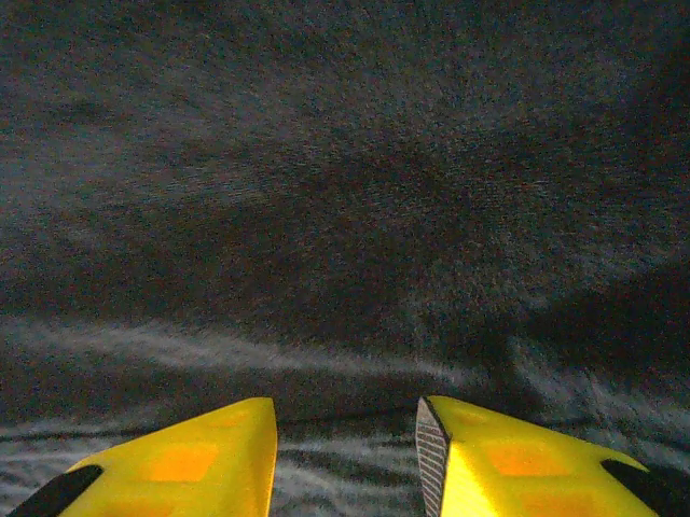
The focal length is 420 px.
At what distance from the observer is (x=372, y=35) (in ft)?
0.256

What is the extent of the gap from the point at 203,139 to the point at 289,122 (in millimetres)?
22

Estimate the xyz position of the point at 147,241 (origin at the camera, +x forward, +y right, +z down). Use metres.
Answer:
(0.114, -0.052, -0.005)

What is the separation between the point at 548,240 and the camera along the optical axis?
0.276ft

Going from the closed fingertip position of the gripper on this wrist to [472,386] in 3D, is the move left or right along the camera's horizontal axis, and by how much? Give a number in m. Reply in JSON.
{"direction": "right", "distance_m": 0.031}

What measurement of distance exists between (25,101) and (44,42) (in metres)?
0.018

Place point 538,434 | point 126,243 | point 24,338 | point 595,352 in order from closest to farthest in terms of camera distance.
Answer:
point 538,434
point 595,352
point 126,243
point 24,338

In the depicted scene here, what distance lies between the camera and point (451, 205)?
0.284 feet

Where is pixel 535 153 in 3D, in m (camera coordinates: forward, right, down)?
(0.078, 0.036, -0.020)

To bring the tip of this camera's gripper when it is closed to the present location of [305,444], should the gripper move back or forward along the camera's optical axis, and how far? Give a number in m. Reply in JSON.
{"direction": "forward", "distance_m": 0.038}

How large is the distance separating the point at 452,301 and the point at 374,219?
2.5 centimetres

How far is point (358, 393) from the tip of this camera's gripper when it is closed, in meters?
0.022

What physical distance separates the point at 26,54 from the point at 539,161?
117 mm

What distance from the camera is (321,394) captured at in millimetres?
118

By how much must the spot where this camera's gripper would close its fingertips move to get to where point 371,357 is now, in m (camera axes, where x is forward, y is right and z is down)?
(0.015, 0.007, -0.010)

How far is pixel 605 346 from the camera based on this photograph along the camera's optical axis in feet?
0.295

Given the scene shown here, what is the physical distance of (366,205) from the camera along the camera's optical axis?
9.2 cm

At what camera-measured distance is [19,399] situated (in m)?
0.165

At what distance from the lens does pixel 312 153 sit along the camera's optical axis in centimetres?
9.1

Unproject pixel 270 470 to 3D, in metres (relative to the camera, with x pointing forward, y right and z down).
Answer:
(0.088, -0.015, 0.044)

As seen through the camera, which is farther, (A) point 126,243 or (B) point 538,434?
(A) point 126,243

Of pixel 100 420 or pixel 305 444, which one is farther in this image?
pixel 100 420

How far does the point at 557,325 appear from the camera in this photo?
0.298 ft

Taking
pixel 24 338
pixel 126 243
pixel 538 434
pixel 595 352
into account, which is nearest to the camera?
pixel 538 434

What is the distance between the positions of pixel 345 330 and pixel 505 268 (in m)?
0.041

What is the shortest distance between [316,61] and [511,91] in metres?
0.037

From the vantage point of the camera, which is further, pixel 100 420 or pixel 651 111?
pixel 100 420
